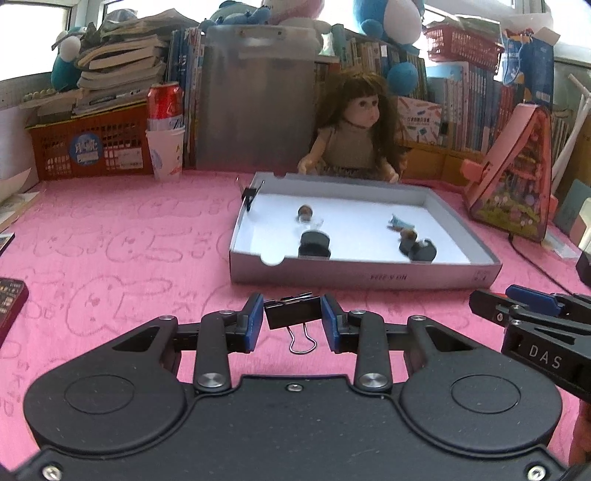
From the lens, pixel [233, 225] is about 34.8 cm away.
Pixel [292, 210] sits 39.3 cm from the camera.
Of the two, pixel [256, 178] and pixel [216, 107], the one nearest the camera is pixel [256, 178].
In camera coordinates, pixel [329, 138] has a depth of 47.8 cm.
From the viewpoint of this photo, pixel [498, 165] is 38.4 cm away.
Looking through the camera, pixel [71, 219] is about 32.6 cm away.
